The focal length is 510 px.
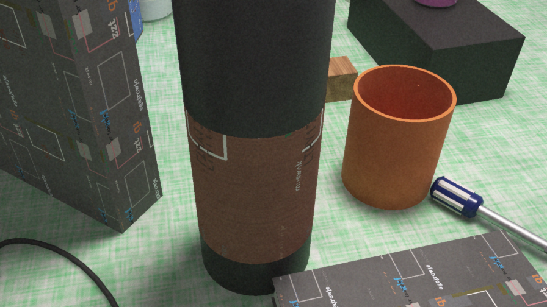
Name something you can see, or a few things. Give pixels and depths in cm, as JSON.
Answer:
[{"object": "cube", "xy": [340, 79], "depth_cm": 55.9}, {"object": "mug", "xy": [394, 145], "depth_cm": 40.8}, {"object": "box", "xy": [441, 42], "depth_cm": 52.3}, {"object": "screwdriver", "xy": [474, 207], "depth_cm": 43.4}]

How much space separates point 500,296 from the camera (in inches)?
14.18

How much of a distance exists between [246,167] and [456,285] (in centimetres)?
18.4

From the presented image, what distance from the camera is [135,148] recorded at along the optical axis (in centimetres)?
40.3

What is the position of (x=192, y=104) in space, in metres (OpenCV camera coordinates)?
(-0.046, -0.028, 0.289)

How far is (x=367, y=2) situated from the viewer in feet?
2.093

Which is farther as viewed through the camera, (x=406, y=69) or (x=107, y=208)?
(x=406, y=69)

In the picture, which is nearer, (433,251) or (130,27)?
(130,27)

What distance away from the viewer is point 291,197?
32.6 centimetres

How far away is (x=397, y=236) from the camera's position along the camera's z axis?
433 millimetres

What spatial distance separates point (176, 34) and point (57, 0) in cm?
7.9

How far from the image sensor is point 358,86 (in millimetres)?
438

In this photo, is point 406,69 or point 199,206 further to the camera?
point 406,69

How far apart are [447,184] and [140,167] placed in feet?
0.865

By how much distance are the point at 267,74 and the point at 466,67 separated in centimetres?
35.5

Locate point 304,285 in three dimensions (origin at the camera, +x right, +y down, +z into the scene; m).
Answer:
(0.022, 0.094, 0.365)

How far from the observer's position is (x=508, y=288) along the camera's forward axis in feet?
1.200

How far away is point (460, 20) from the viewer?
56.2 cm
